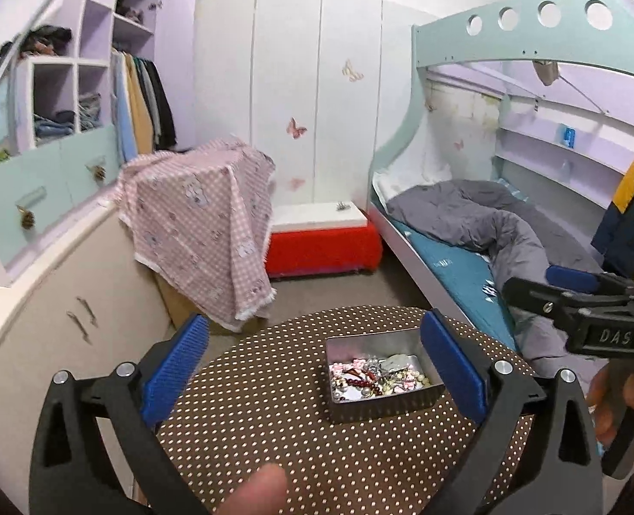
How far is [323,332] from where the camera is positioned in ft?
1.352

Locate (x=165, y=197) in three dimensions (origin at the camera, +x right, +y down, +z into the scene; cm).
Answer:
(-55.7, -21.2, 85.1)

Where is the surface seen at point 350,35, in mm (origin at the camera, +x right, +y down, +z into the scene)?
(208, -1325, 1178)

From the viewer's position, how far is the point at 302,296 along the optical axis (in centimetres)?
152.8

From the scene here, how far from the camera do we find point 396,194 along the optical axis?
5.010ft

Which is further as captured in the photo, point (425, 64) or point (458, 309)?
point (425, 64)

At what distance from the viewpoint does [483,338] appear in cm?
37.8

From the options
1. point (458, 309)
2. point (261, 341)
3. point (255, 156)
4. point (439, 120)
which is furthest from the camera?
point (439, 120)

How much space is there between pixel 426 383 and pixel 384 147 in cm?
158.5

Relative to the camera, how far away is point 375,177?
5.364 feet

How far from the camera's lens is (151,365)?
7.4 cm

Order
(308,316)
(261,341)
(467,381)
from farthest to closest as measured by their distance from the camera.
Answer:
(308,316) > (261,341) > (467,381)

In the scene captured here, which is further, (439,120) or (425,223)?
(439,120)

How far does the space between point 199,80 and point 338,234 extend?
1.235 metres

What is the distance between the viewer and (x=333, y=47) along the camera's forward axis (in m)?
1.216

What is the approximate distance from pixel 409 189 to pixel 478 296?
850 millimetres

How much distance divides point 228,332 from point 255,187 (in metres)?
0.725

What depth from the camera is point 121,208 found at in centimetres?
77.9

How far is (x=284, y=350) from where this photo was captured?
378 millimetres

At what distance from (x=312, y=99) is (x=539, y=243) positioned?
140.9 cm

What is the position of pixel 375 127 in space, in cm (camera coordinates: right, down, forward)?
(37.8, -82.4, 152.3)

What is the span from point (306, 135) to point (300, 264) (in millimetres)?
779

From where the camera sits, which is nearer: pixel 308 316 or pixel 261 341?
pixel 261 341
